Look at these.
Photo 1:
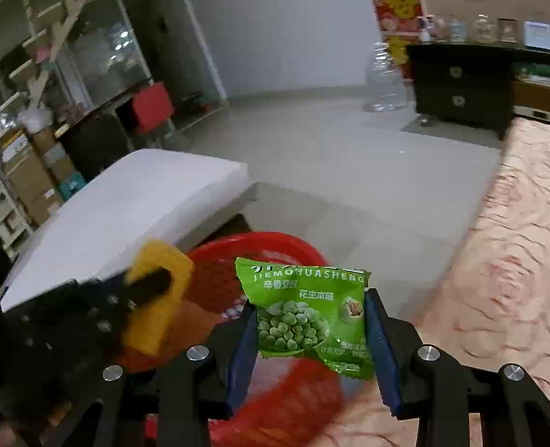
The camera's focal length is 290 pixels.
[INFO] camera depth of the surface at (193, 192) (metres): 0.52
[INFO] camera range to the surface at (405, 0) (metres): 1.23
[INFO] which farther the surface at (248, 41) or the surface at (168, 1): surface at (168, 1)
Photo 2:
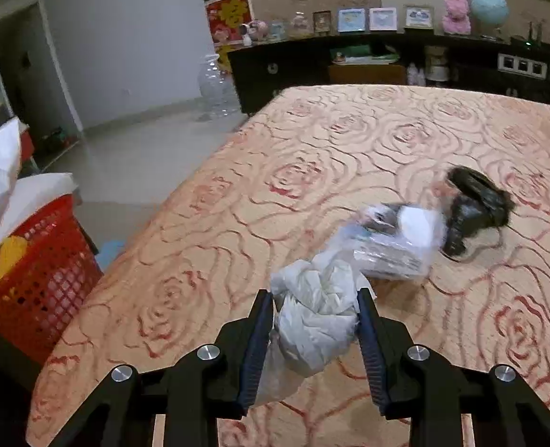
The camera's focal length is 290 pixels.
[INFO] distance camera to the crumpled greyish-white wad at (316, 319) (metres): 0.10
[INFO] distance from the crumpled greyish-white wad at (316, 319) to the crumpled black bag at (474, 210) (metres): 0.16
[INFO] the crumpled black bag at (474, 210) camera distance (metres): 0.18
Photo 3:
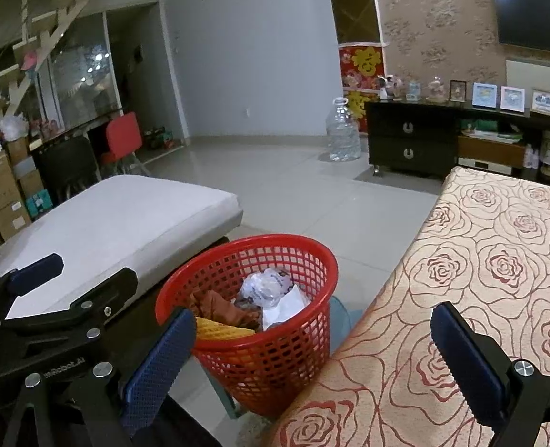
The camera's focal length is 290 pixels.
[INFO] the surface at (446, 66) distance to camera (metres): 1.37
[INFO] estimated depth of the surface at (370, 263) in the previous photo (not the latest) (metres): 0.19
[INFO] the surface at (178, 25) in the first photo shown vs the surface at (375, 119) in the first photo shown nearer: surface at (375, 119) in the first photo shown
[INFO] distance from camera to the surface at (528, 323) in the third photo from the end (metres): 0.16
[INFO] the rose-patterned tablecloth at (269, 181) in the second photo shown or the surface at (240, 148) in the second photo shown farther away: surface at (240, 148) in the second photo shown
